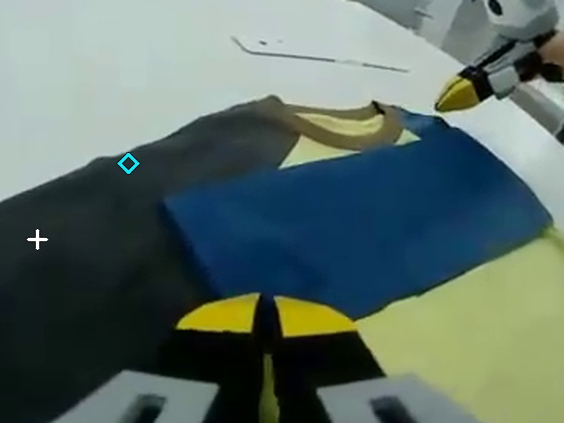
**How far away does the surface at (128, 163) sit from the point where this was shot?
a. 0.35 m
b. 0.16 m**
b

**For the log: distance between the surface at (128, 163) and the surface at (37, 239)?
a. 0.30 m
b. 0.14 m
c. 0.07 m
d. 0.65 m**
c

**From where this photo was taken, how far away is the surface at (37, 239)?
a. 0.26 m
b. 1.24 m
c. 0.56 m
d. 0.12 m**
d

